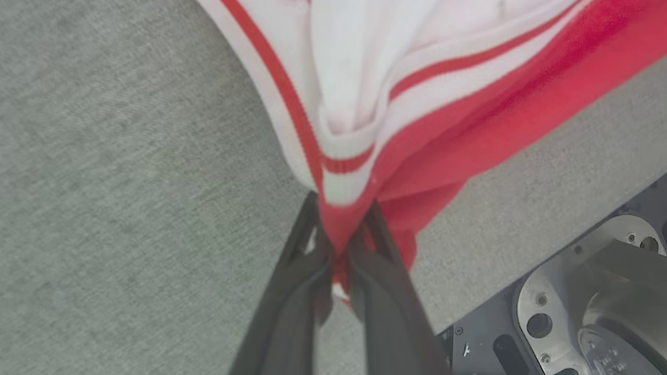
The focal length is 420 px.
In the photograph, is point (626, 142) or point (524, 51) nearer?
point (524, 51)

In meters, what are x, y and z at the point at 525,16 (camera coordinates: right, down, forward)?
(0.067, -0.060, 0.137)

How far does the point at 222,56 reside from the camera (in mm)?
137

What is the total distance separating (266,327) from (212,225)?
0.285ft

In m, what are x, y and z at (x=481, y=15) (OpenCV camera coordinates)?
(0.051, -0.059, 0.135)

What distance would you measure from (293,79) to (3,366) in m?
0.145

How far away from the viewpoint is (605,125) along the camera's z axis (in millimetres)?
162

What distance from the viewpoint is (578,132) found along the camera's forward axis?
0.161 meters

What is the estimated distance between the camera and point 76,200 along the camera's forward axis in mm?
141

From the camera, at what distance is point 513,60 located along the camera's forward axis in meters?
0.139

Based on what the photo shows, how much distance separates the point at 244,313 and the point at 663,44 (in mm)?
199

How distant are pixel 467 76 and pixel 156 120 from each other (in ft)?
0.348

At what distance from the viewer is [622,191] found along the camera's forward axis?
17.2 cm

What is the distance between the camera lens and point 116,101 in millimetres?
136

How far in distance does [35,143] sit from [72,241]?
0.034m

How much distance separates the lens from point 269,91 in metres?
0.136

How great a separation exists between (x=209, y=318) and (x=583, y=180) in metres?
0.160

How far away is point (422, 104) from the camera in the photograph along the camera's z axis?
136mm

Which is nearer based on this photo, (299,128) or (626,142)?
(299,128)

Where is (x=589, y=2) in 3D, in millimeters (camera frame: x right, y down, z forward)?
(94, -68, 140)

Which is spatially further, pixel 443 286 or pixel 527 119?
pixel 443 286
